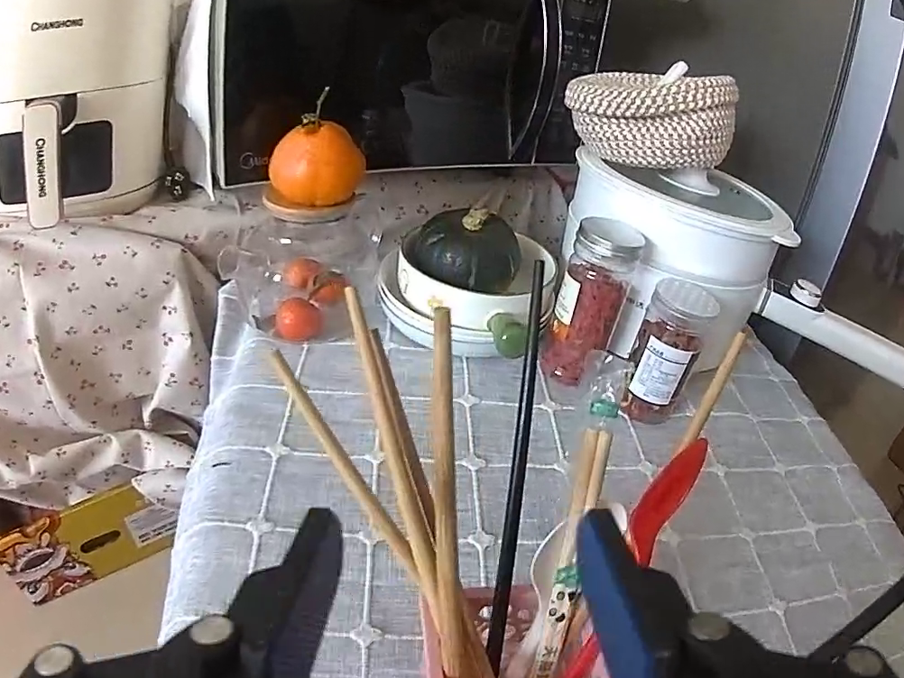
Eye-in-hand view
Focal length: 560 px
Query: In a depth map coloured red for near and blue for far, would the black chopstick at (504,603) be bluer than the green squash at (464,249)?
Result: no
Query: Which wording, closer to or farther from, turns 'the green squash at (464,249) is ___ the lens than the black chopstick at (504,603)' into an incorrect statement?
Result: closer to
